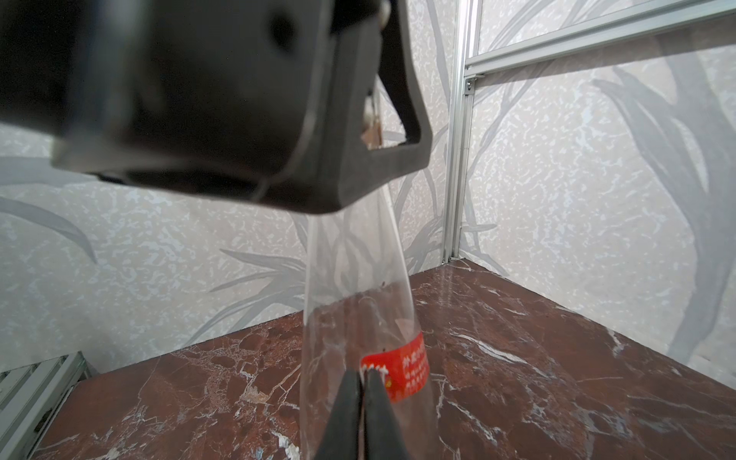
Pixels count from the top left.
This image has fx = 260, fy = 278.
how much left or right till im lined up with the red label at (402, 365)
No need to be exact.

18 mm right, roughly.

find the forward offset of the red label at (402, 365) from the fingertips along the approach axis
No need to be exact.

Approximately 14 mm.

